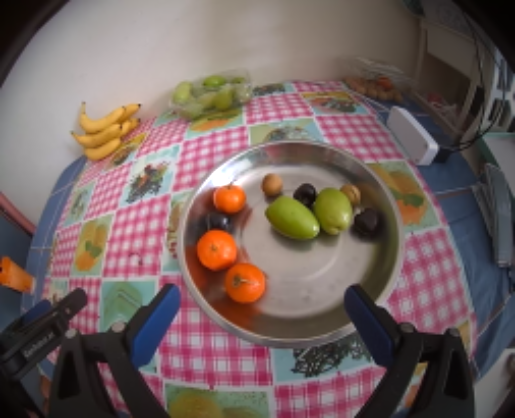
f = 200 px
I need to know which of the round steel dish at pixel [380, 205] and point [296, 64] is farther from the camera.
The more distant is point [296, 64].
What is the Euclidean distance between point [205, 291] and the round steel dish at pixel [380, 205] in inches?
~8.0 inches
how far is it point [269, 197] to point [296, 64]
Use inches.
I get 15.9 inches.
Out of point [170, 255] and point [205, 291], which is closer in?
I'd say point [205, 291].
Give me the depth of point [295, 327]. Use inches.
Roughly 6.1 inches from the viewpoint.
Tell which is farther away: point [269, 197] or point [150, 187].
Point [150, 187] is more distant.
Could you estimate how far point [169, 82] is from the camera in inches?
Its depth is about 14.9 inches.
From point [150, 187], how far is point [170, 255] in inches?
Approximately 5.7 inches.
